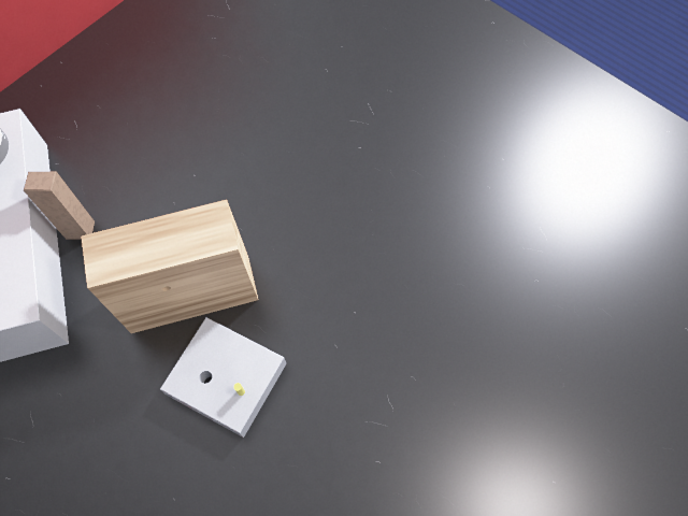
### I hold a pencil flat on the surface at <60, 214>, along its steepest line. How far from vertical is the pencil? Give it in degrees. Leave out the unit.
0

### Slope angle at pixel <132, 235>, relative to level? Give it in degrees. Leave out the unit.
0

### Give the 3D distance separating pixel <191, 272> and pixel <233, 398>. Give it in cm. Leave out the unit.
9.3

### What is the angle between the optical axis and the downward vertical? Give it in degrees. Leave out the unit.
25

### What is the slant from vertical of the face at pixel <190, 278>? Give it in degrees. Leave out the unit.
0

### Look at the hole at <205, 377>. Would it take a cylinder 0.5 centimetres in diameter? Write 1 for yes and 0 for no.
1

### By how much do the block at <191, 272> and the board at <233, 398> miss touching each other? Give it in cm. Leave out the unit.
0.9

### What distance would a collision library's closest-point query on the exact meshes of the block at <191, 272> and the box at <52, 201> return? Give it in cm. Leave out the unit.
5.3

